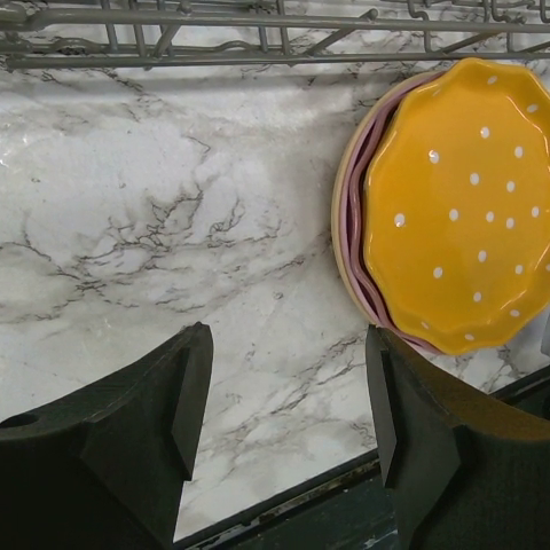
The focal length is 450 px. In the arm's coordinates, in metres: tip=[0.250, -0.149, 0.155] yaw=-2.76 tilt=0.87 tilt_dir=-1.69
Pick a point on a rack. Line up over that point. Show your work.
Rack: at (71, 33)
Going straight down, the gripper lands at: (179, 283)
Error right in the picture ≈ -0.052 m
Error up in the picture ≈ 0.132 m
Picture right, in the arm's axes = (cos(yaw), sin(yaw)) = (cos(-2.76), sin(-2.76)) = (-0.928, -0.372)
Picture up, in the arm's axes = (-sin(yaw), cos(yaw)) = (0.372, -0.928)
Move = error right × picture right + error up × picture up = -0.052 × (-0.928, -0.372) + 0.132 × (0.372, -0.928) = (0.097, -0.103) m
Target = tip + move = (0.250, -0.149) + (0.097, -0.103) = (0.347, -0.252) m
Distance to move = √(0.097² + (-0.103)²) = 0.141 m
Lined up before the move (within 0.02 m)? 0.141 ≥ 0.02, so no
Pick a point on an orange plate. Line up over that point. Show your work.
Orange plate: at (473, 178)
Going straight down, the gripper lands at: (179, 283)
Error right in the picture ≈ 0.190 m
Error up in the picture ≈ 0.067 m
Picture right, in the arm's axes = (cos(yaw), sin(yaw)) = (cos(-2.76), sin(-2.76)) = (-0.928, -0.372)
Picture up, in the arm's axes = (-sin(yaw), cos(yaw)) = (0.372, -0.928)
Move = error right × picture right + error up × picture up = 0.190 × (-0.928, -0.372) + 0.067 × (0.372, -0.928) = (-0.151, -0.133) m
Target = tip + move = (0.250, -0.149) + (-0.151, -0.133) = (0.099, -0.282) m
Distance to move = √((-0.151)² + (-0.133)²) = 0.201 m
Lined up before the move (within 0.02 m)? 0.201 ≥ 0.02, so no
